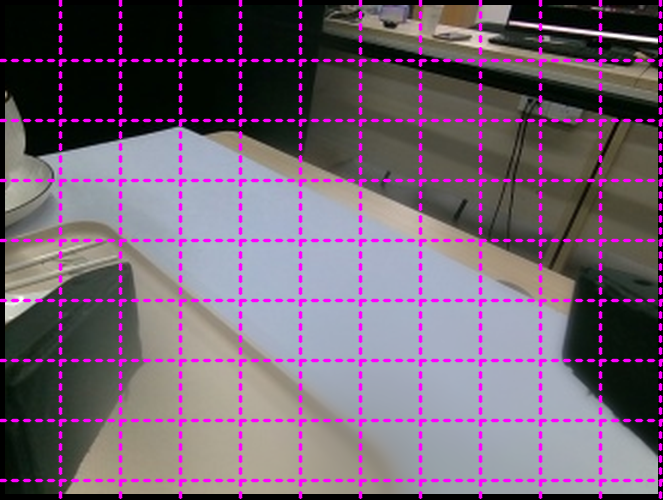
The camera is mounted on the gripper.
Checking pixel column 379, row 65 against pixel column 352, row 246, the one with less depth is pixel column 352, row 246.
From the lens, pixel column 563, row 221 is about one hundred forty-six centimetres away.
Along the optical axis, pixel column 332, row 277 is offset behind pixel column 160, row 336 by nine centimetres.
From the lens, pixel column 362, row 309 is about thirty-seven centimetres away.
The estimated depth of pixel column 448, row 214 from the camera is one hundred eighty-two centimetres.
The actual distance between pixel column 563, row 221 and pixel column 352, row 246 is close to one hundred twenty-four centimetres.
